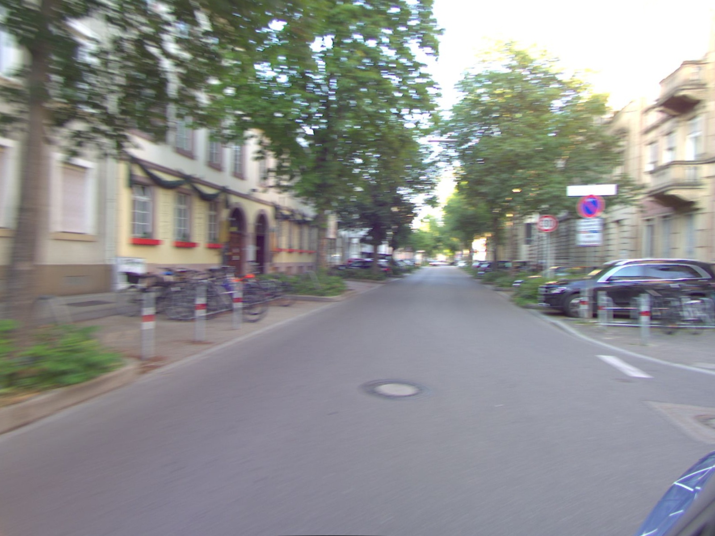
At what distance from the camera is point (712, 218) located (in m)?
16.9

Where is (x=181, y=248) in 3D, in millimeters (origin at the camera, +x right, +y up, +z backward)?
(-7105, 749, -17466)

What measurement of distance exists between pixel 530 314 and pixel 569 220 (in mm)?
25036

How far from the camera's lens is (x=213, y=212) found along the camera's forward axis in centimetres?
2033

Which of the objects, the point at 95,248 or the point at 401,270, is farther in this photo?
the point at 401,270

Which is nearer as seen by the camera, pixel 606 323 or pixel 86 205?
pixel 606 323

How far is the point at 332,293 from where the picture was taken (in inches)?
635

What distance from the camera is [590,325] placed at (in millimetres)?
10855

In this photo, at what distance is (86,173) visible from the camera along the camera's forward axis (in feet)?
41.8

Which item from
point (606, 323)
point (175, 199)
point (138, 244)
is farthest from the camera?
point (175, 199)

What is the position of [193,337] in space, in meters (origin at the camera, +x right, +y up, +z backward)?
(-3.00, -1.20, -7.92)

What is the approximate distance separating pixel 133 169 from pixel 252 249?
10.0m

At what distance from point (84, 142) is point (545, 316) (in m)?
12.1

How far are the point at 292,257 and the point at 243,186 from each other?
8.71 m

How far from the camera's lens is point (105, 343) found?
703cm

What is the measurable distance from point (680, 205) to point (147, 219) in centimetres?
2089

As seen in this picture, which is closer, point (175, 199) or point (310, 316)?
point (310, 316)

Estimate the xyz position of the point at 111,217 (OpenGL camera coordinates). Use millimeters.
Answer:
(-7784, 1548, -13575)

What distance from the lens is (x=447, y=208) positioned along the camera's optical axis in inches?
2125

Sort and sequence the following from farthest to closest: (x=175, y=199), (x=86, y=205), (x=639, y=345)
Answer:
(x=175, y=199) → (x=86, y=205) → (x=639, y=345)

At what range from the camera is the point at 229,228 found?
22.0 metres

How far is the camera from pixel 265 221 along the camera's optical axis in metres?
26.4

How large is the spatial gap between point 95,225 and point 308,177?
6.96 metres
